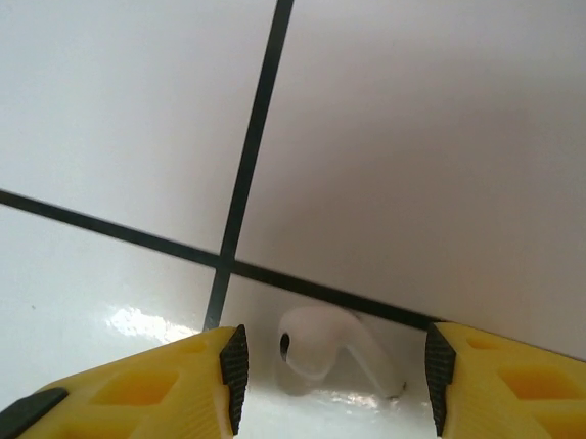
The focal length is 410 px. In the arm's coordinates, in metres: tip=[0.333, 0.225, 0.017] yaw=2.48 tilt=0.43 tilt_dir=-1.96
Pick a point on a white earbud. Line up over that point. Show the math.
White earbud: at (314, 332)
Where the gripper would land: (338, 336)
Gap right in the image ≈ -0.006 m
Gap up in the image ≈ 0.001 m
Image right, in the arm's axes = (cos(yaw), sin(yaw)) = (cos(2.48), sin(2.48)) = (-0.789, 0.614)
Image up, in the arm's axes = (-sin(yaw), cos(yaw)) = (-0.614, -0.789)
Move = gap right × image right + gap up × image up = -0.006 × (-0.789, 0.614) + 0.001 × (-0.614, -0.789) = (0.004, -0.004) m
Goal = tip + move = (0.333, 0.225) + (0.004, -0.004) = (0.337, 0.221) m
Distance to move = √(0.004² + (-0.004)²) = 0.006 m
Already lined up (within 0.02 m)? 0.006 < 0.02, so yes
